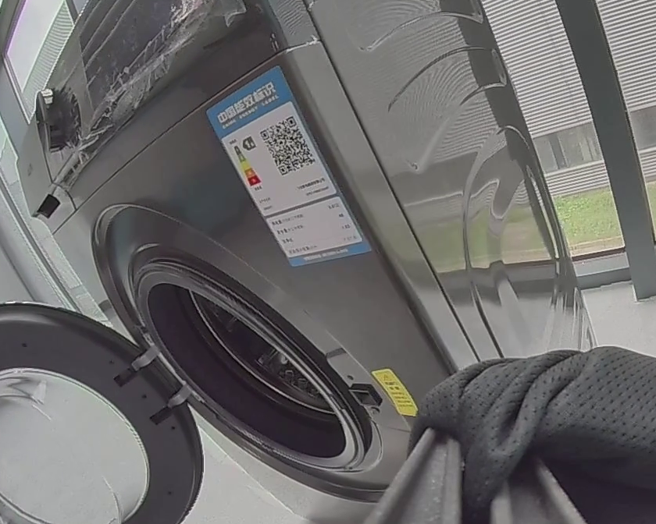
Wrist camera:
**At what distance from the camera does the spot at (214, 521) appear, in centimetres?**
The camera is 98.9 cm from the spot at (214, 521).

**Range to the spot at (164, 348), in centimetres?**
Close to 58.7 cm.

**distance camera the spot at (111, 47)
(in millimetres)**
I'd estimate 259 mm.

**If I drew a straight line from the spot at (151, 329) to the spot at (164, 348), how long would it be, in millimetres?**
38 mm

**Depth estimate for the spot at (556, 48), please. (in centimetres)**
The camera is 68.1 cm from the spot at (556, 48).

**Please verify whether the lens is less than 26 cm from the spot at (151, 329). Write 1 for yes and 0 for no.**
0

